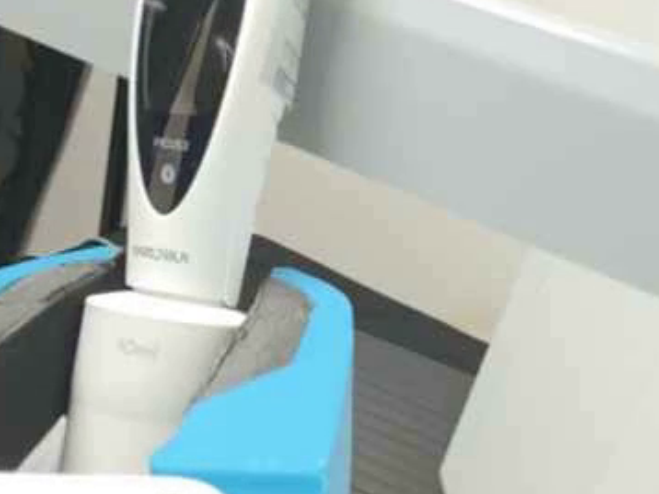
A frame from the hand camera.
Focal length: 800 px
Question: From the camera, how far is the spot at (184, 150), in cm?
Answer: 12.4 centimetres

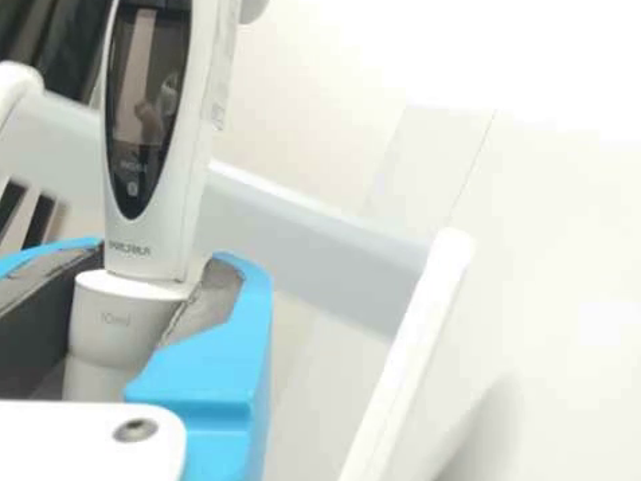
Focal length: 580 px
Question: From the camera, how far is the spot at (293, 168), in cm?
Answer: 94.2 centimetres

